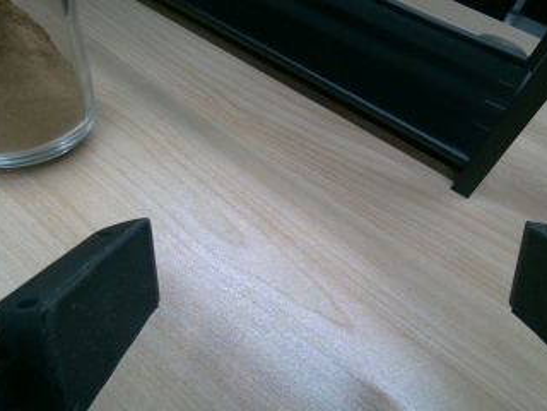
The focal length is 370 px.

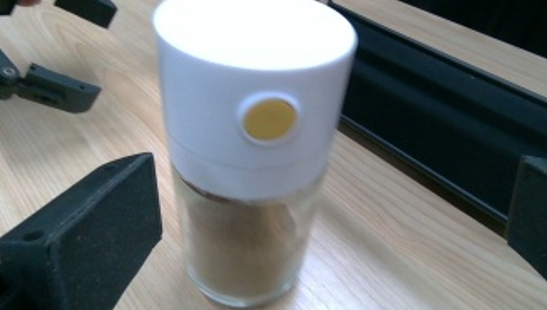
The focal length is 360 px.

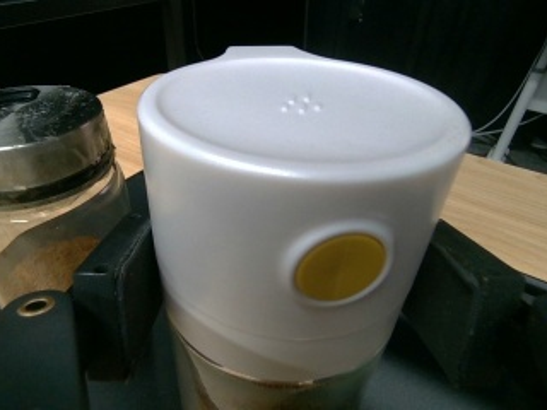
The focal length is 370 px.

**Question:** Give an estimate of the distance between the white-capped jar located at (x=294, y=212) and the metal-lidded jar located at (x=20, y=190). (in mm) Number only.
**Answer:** 81

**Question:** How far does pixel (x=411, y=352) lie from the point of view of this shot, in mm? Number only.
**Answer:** 150

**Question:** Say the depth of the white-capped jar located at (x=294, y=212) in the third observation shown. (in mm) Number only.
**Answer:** 49

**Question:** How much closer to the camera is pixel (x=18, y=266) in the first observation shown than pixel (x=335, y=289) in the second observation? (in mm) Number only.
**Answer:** 43

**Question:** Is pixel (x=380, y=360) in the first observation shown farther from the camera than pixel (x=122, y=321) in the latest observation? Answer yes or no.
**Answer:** yes

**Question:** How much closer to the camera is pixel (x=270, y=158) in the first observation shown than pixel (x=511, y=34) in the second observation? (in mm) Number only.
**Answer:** 1689

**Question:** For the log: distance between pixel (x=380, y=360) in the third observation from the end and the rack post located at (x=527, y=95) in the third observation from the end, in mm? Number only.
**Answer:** 117

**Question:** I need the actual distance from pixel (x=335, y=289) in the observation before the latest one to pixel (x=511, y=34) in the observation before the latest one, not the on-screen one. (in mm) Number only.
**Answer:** 2241

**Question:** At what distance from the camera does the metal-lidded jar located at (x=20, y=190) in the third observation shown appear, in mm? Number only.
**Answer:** 92

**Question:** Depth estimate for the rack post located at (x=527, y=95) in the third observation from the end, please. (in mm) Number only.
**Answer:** 140

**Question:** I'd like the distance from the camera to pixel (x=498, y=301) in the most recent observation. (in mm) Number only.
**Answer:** 66

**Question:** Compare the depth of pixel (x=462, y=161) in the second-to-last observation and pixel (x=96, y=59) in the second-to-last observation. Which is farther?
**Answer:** pixel (x=96, y=59) in the second-to-last observation

